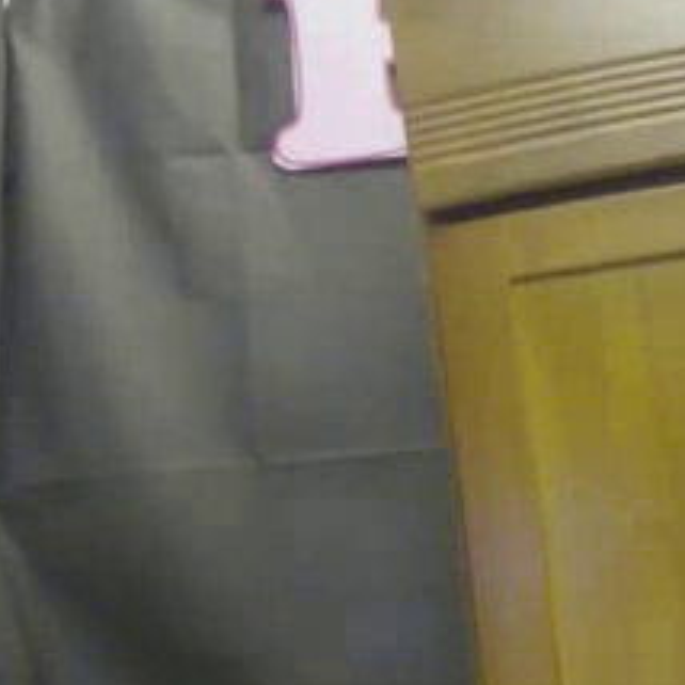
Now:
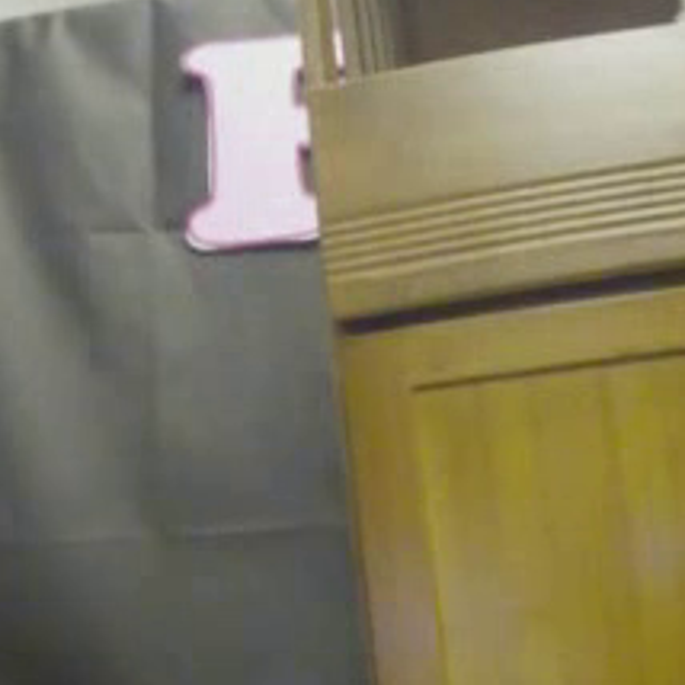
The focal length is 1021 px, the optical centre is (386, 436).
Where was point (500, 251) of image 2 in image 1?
[600, 131]
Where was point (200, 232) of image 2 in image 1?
[287, 152]
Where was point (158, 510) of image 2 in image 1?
[251, 441]
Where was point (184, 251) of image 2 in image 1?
[271, 172]
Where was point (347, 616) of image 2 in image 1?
[448, 548]
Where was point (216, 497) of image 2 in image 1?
[310, 427]
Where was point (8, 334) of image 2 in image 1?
[92, 266]
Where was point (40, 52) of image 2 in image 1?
out of view
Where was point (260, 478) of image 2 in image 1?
[357, 406]
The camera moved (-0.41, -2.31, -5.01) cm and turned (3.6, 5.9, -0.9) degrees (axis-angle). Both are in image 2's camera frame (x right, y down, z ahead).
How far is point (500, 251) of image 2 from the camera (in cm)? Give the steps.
Same point in image 1: (600, 131)
Lens distortion: too large to triangulate
Depth by eye ≈ 53.8 cm
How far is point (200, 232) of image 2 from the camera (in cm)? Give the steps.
Same point in image 1: (287, 152)
Lens distortion: too large to triangulate
Depth by eye ≈ 128.2 cm
